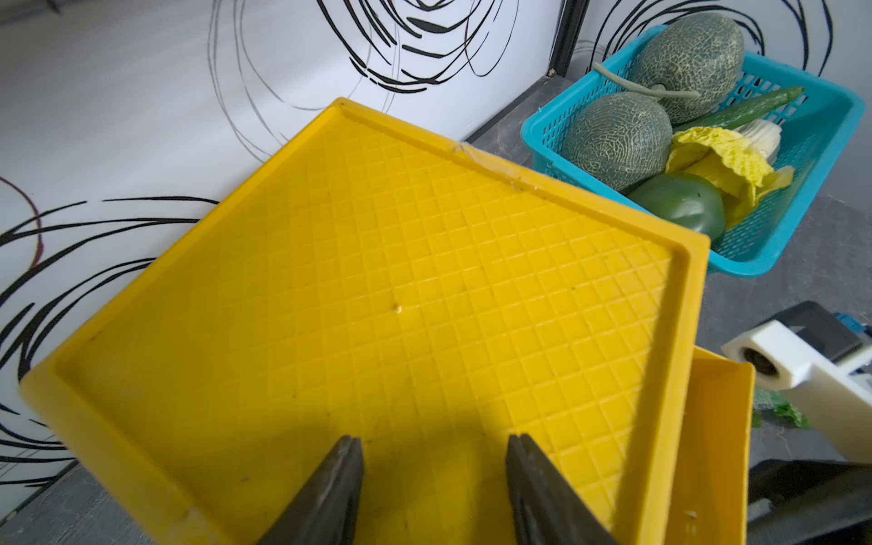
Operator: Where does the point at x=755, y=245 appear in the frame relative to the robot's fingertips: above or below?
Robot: In the frame, the point at x=755, y=245 is above the robot's fingertips.
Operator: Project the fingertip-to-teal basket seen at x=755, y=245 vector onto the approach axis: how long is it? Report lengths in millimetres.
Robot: 201 mm ahead.
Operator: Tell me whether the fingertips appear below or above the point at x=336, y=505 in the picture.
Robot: In the picture, the fingertips are above the point at x=336, y=505.
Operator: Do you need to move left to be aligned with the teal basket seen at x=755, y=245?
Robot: No.
